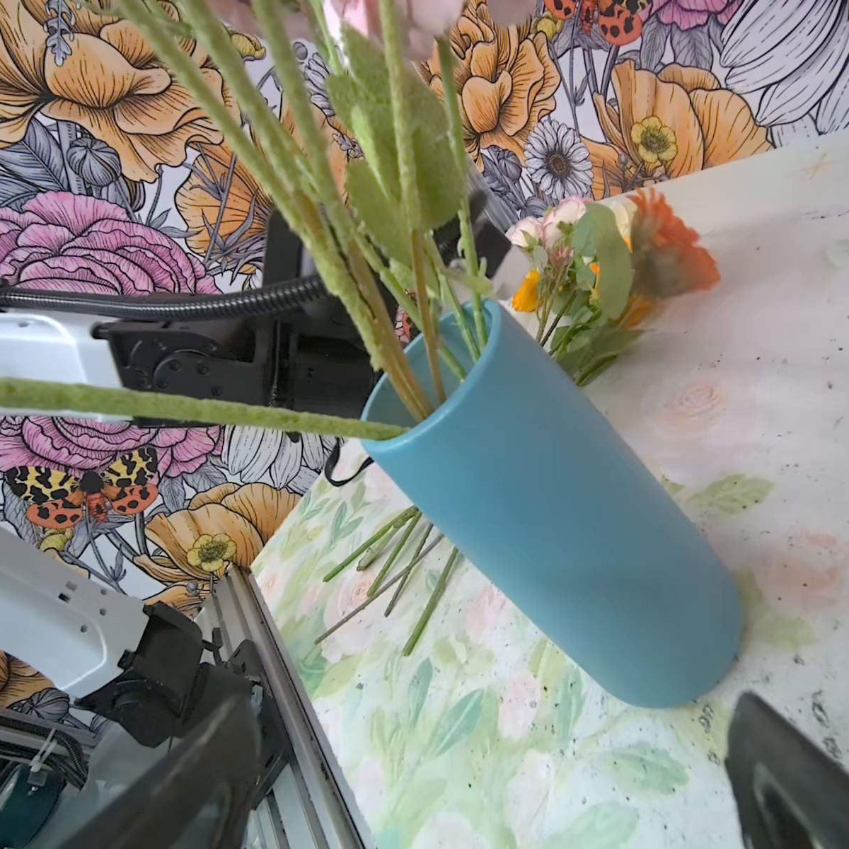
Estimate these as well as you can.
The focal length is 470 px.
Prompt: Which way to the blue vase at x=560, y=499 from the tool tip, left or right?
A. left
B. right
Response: B

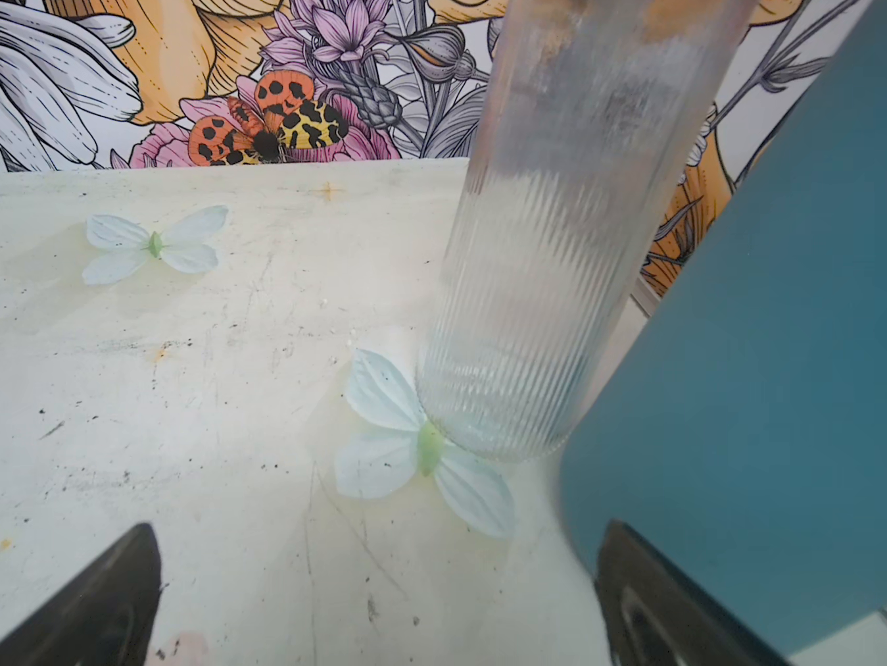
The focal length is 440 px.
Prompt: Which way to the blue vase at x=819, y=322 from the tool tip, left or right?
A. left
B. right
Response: B

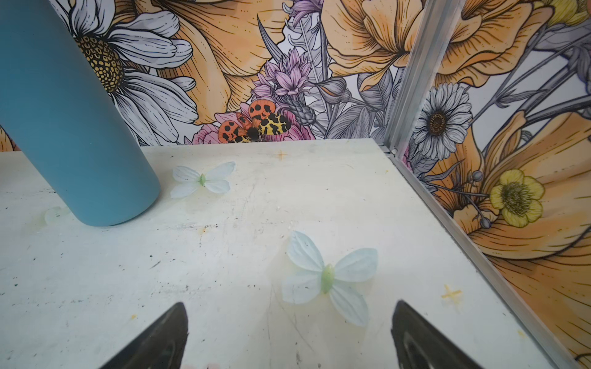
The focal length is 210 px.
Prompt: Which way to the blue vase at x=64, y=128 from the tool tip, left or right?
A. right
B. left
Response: B

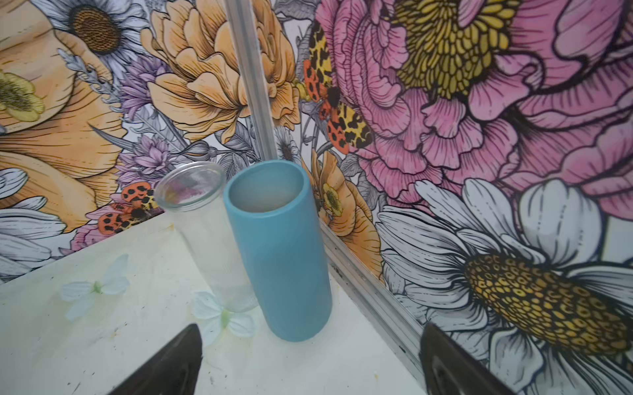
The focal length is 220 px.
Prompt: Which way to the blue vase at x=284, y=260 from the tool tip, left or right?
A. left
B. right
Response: A

